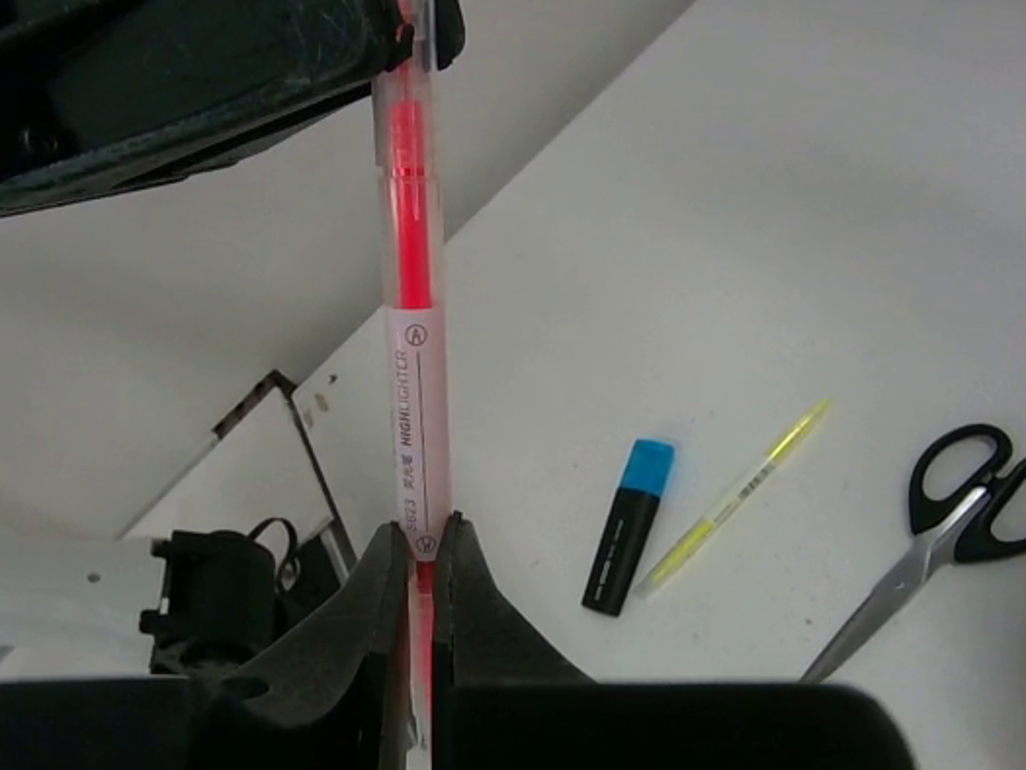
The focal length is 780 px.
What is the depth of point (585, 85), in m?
0.69
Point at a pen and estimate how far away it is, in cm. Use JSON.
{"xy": [796, 434], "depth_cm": 41.8}
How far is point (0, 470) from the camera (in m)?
0.71
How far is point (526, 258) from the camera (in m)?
0.62
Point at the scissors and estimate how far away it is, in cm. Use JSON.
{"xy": [952, 526], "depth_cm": 34.8}
